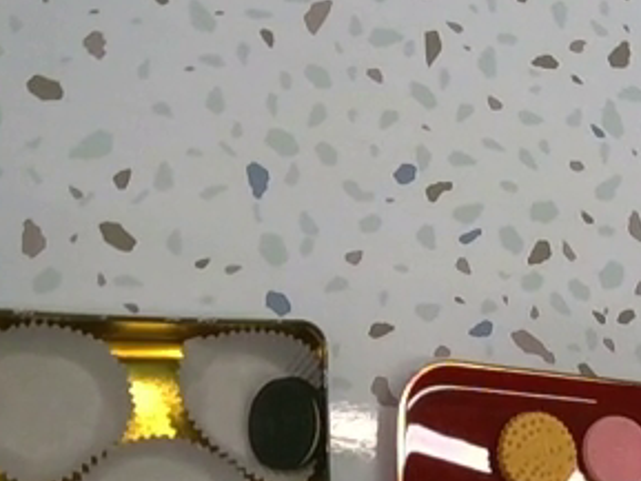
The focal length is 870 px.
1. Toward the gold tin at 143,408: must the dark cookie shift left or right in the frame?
Left
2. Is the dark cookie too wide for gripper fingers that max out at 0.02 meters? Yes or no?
Yes
